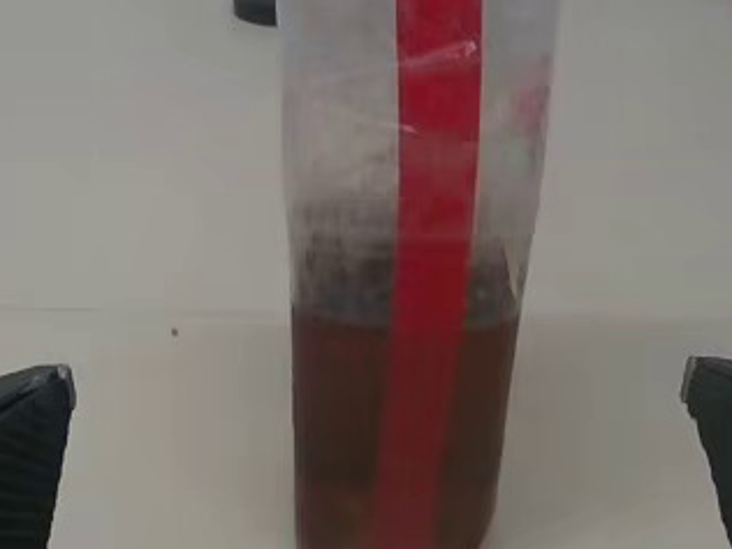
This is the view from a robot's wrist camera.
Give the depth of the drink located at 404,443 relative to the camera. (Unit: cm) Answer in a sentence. Measured from the camera, the drink located at 404,443 is 17.4 cm away.
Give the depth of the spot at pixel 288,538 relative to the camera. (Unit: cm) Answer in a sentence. Measured from the camera, the spot at pixel 288,538 is 20.9 cm away.
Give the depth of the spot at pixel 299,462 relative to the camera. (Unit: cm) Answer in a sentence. Measured from the camera, the spot at pixel 299,462 is 18.3 cm away.
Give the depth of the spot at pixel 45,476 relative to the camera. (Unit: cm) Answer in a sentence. Measured from the camera, the spot at pixel 45,476 is 9.1 cm away.
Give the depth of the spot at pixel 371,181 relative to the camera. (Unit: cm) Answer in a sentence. Measured from the camera, the spot at pixel 371,181 is 15.1 cm away.
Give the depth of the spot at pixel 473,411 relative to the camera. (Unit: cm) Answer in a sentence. Measured from the camera, the spot at pixel 473,411 is 17.3 cm away.
